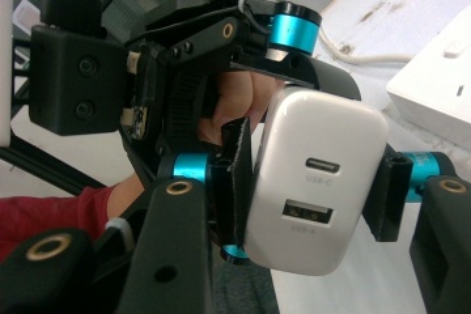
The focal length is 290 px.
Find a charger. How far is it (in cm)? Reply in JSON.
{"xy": [325, 136], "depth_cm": 8.0}
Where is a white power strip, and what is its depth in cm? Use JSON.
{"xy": [470, 90], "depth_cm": 15.1}
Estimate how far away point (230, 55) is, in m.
0.11
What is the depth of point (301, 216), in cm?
8.7
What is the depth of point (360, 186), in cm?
8.4
